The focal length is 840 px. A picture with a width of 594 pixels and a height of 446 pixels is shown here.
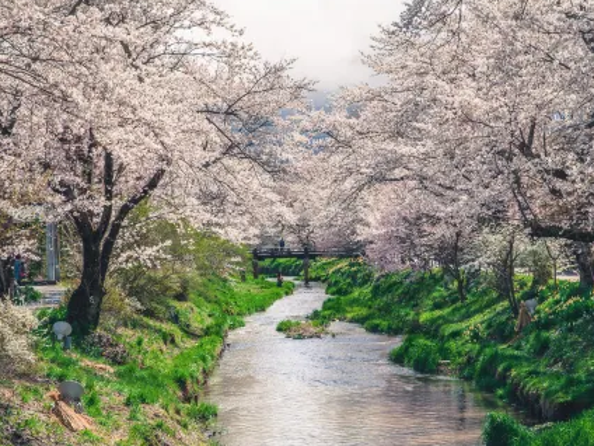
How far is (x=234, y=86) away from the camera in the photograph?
80.2 feet

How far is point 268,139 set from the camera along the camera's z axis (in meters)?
26.9

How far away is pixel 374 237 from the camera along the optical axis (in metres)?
46.7

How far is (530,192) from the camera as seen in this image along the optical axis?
75.8 ft

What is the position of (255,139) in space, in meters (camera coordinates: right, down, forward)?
(-1.29, -2.62, 26.66)

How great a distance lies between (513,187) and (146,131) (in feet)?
27.9

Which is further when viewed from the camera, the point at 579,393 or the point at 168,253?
the point at 168,253

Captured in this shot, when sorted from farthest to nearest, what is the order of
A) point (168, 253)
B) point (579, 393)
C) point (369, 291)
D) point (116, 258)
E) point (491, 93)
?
point (369, 291), point (168, 253), point (116, 258), point (491, 93), point (579, 393)

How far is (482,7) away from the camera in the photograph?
23.8 meters

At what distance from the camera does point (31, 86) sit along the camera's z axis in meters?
13.6

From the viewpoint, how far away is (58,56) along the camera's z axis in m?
13.9

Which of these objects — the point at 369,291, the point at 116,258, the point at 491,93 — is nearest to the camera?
the point at 491,93

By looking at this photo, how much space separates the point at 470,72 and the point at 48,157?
12584 mm

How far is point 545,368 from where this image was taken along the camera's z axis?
20.2 meters

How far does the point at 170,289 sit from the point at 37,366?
50.7 ft

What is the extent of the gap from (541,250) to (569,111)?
11.0 meters

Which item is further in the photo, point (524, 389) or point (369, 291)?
point (369, 291)

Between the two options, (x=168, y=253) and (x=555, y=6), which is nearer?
(x=555, y=6)

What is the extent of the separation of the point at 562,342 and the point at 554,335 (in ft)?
2.83

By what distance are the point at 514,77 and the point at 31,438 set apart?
13771mm

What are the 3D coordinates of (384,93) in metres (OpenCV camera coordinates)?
(3.17, -4.69, 30.50)

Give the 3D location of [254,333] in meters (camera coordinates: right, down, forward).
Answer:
(-1.80, 4.65, 35.72)

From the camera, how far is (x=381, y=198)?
48130mm
